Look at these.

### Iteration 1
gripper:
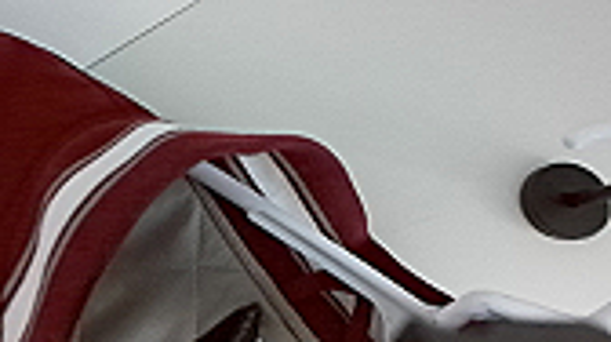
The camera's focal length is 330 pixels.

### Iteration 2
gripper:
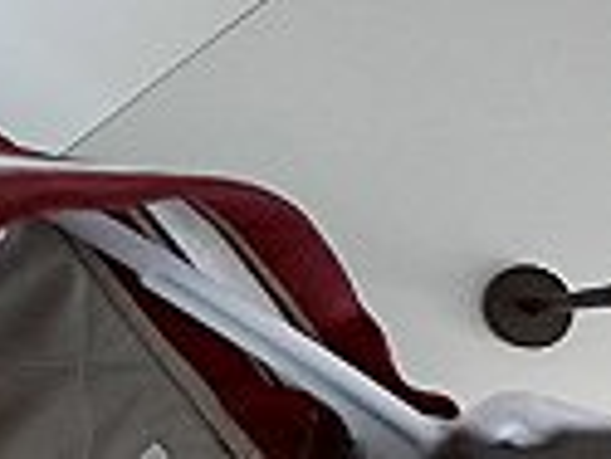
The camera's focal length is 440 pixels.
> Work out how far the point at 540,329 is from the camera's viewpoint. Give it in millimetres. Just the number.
226
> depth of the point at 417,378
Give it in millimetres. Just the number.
231
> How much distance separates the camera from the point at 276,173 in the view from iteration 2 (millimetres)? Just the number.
252
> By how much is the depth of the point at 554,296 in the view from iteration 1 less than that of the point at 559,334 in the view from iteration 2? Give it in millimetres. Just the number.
41
